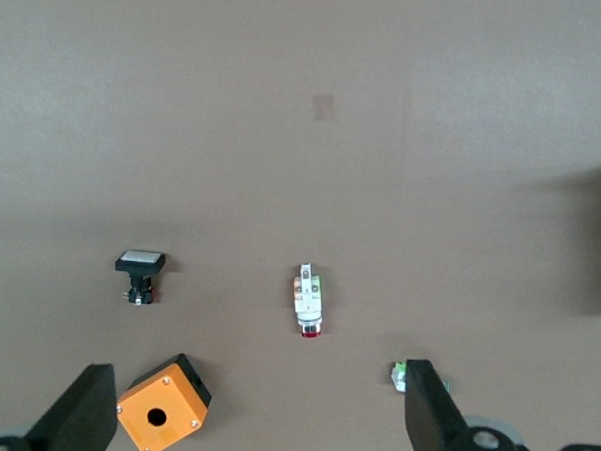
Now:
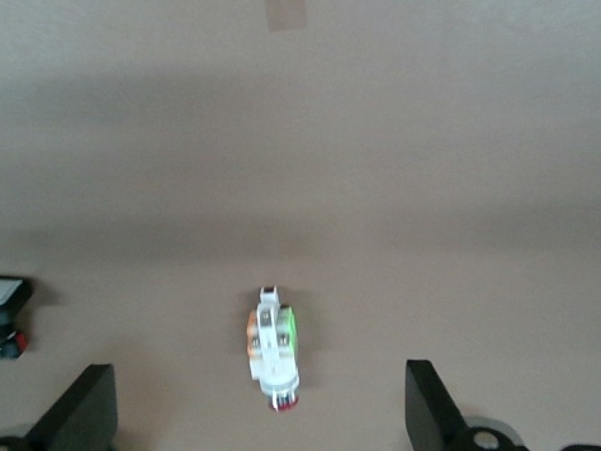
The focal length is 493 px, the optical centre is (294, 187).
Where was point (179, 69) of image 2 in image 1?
[266, 137]
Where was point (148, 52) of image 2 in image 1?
[251, 128]
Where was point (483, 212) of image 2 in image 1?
[428, 221]
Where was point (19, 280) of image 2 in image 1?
[159, 253]
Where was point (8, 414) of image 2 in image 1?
[133, 348]
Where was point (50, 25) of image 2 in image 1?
[201, 112]
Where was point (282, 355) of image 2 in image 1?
[314, 298]
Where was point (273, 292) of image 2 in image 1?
[308, 264]
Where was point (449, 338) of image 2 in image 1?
[412, 301]
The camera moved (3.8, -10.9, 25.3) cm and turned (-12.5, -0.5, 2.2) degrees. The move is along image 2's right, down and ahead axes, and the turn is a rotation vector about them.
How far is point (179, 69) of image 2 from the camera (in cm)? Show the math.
Same point in image 1: (266, 137)
Lens distortion: small
Corrected for the turn = (266, 137) rotated by (12.5, 0.5, -2.2) degrees = (265, 25)
Shift in x = 265 − 179 = 86 px
Pixels from centre = 265 − 294 = -29 px
Depth = (focal length × move right − pixels from centre × move ahead) ÷ shift = (493 × 3.8 − (-29) × 25.3) ÷ 86 = (1873.4 − (-733.7)) ÷ 86 = 2607.1 ÷ 86 = 30.3 cm
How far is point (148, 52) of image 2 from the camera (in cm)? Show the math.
Same point in image 1: (251, 128)
Lens distortion: small
Corrected for the turn = (251, 128) rotated by (12.5, 0.5, -2.2) degrees = (249, 16)
Shift in x = 249 − 148 = 101 px
Pixels from centre = 249 − 294 = -45 px
Depth = (focal length × move right − pixels from centre × move ahead) ÷ shift = (493 × 3.8 − (-45) × 25.3) ÷ 101 = (1873.4 − (-1138.5)) ÷ 101 = 3011.9 ÷ 101 = 29.8 cm
